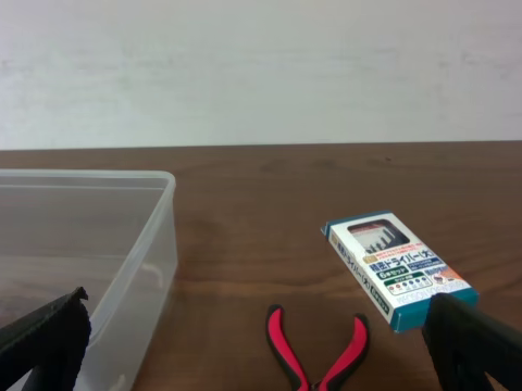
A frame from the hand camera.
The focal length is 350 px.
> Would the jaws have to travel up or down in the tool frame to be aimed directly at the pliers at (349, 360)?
down
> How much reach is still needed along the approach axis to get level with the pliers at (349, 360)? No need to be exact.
0.11 m
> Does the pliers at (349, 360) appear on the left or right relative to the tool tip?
right
